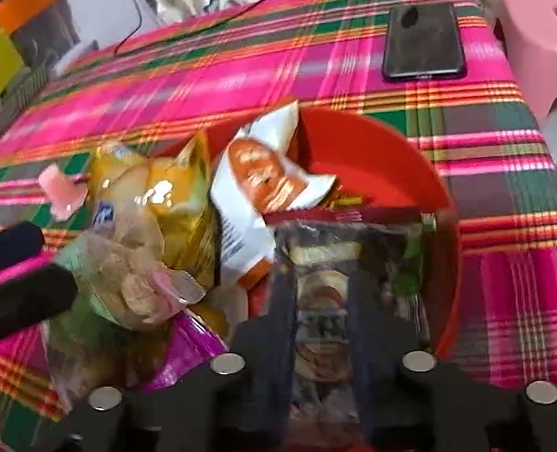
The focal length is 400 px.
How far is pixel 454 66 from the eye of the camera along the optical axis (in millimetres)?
296

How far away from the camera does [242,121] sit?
25.4 centimetres

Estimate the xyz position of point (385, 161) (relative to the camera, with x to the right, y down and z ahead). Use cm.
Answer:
(6.2, -3.7, 22.5)

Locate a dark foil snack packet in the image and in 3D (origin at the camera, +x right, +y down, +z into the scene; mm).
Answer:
(321, 257), at (15, 11, 138)

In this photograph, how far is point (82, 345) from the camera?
6.04 inches

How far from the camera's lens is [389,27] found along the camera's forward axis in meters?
0.373

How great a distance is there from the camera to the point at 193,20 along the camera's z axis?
61.4 centimetres

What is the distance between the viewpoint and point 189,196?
8.30 inches

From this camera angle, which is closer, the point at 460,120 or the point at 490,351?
the point at 490,351

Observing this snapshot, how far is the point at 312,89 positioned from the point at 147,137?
17.6 cm

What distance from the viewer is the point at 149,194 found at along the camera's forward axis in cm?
20.7

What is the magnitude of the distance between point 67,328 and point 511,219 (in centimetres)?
23.4

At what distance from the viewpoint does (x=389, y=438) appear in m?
0.069

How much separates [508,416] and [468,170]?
0.204 metres

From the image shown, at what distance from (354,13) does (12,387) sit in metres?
0.533

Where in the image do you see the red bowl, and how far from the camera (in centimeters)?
(412, 153), 19.1 centimeters

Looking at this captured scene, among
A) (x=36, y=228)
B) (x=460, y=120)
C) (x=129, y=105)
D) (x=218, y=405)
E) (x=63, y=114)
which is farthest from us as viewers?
(x=63, y=114)

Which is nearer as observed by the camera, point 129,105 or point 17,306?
point 17,306

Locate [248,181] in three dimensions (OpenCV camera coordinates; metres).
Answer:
(-0.015, -0.022, 0.202)
